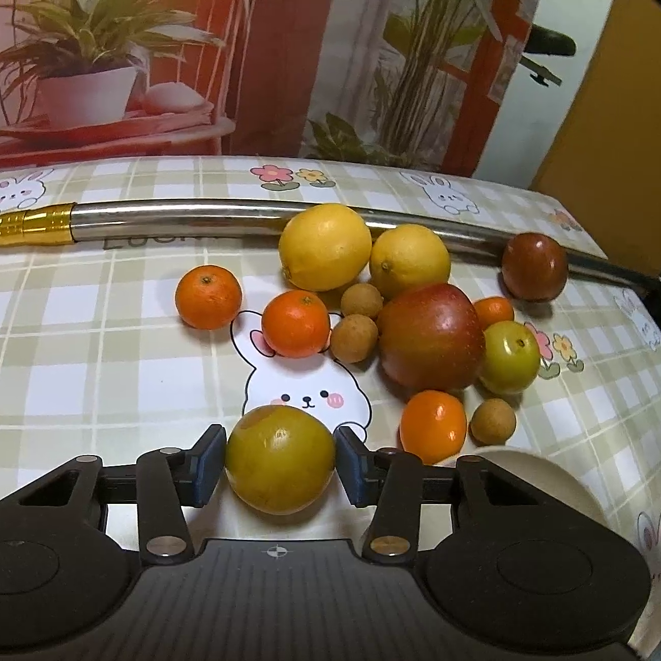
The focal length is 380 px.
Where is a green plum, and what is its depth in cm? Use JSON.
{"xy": [280, 460], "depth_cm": 13.4}
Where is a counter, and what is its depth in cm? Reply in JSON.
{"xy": [57, 331], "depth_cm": 20.3}
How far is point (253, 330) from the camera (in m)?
0.226
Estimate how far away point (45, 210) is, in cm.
22.8
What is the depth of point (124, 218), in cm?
24.0
